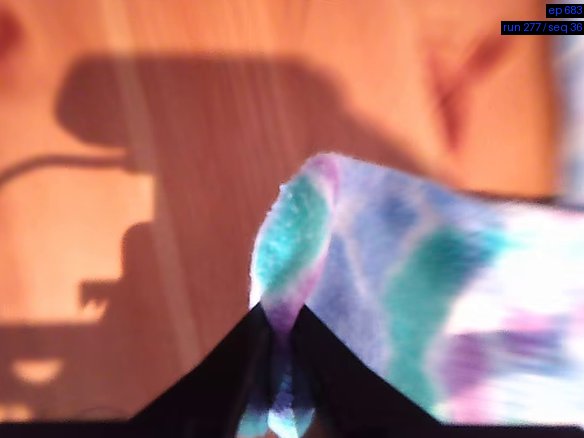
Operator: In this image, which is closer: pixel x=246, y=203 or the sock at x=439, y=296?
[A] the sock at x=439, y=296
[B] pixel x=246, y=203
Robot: [A] the sock at x=439, y=296
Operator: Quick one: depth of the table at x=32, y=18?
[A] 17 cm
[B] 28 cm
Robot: [A] 17 cm
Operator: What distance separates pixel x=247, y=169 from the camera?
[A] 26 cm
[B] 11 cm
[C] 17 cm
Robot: [C] 17 cm
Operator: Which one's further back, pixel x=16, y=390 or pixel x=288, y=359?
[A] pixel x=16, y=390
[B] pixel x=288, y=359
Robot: [A] pixel x=16, y=390
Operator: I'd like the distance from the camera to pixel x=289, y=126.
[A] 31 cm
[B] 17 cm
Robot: [B] 17 cm
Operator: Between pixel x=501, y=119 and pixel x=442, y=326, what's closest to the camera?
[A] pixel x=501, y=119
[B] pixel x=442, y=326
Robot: [B] pixel x=442, y=326
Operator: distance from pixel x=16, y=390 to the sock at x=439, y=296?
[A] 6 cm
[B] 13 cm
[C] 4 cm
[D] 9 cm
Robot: [B] 13 cm
